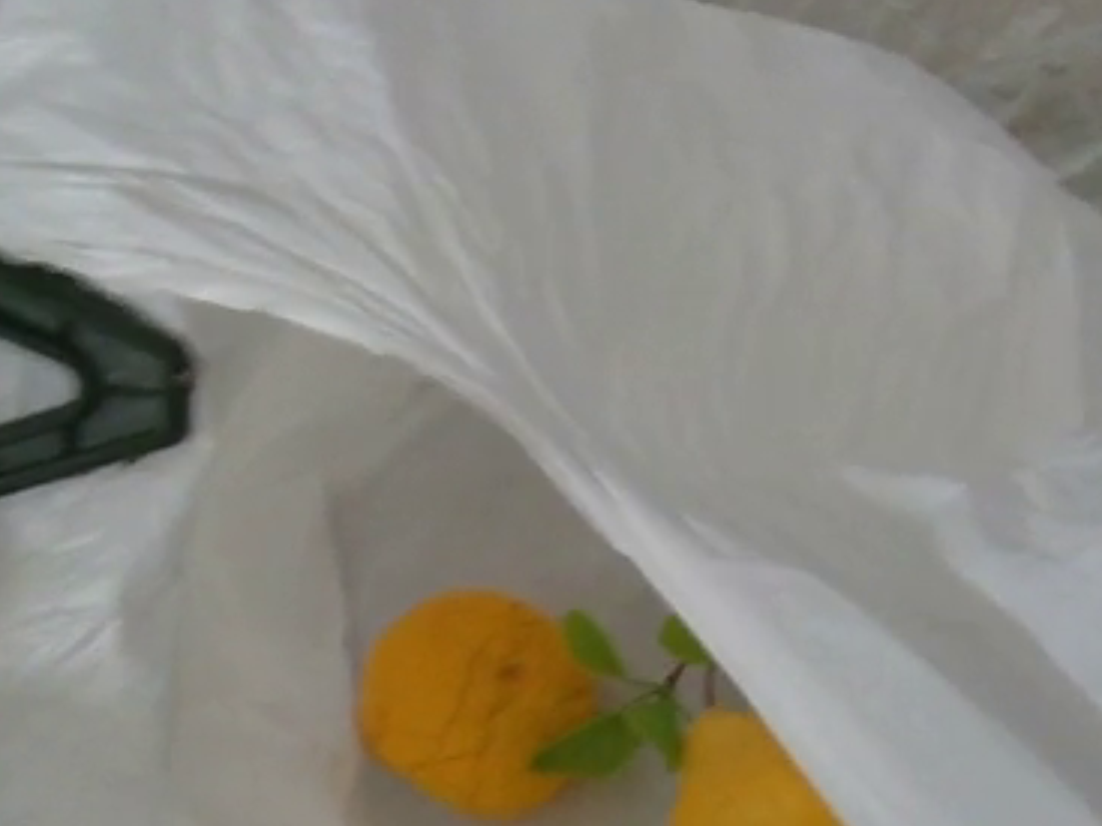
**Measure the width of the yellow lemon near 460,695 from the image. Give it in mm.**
60

